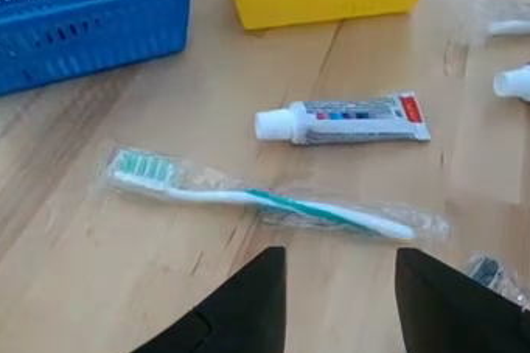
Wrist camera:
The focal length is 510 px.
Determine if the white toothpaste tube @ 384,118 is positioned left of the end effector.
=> nope
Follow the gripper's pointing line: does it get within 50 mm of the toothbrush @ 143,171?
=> nope
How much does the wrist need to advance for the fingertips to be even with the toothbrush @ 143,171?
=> roughly 153 mm
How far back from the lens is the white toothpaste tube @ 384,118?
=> roughly 290 mm
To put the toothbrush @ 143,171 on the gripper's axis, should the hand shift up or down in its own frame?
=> down
